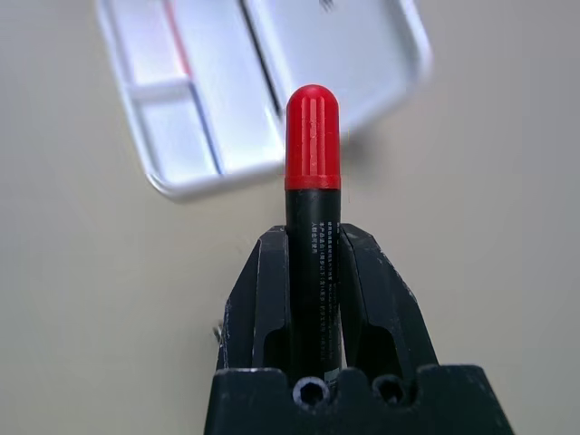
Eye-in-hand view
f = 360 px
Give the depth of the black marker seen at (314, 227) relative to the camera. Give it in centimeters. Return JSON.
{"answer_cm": 11.9}
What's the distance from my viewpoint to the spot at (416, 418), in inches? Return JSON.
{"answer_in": 2.2}
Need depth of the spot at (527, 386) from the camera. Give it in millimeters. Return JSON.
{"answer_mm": 246}
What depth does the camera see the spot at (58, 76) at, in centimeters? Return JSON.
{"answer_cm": 20.2}
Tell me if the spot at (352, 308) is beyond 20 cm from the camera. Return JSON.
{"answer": false}
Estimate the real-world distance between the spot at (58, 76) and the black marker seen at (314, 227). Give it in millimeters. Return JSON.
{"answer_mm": 181}
